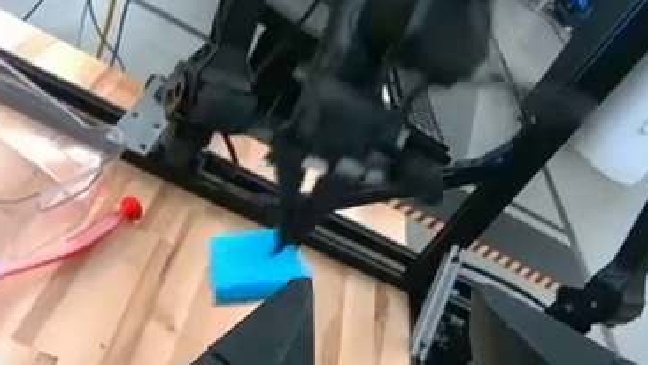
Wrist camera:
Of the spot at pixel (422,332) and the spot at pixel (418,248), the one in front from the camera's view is the spot at pixel (422,332).
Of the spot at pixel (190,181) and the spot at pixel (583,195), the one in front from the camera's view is the spot at pixel (190,181).
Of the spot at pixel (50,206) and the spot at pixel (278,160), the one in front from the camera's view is the spot at pixel (278,160).
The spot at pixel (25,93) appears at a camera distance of 68.5cm.
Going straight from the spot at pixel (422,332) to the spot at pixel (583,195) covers 345.3cm.
